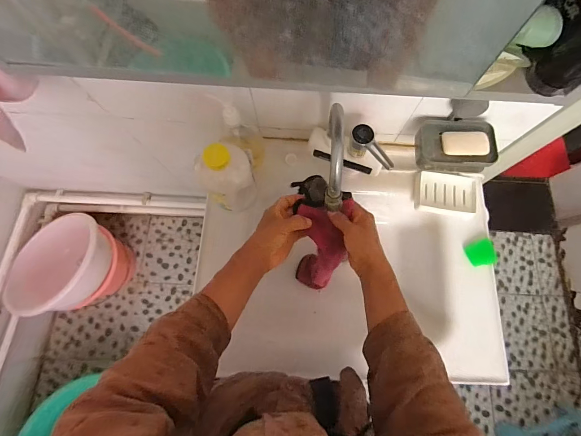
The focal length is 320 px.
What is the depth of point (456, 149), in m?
0.57
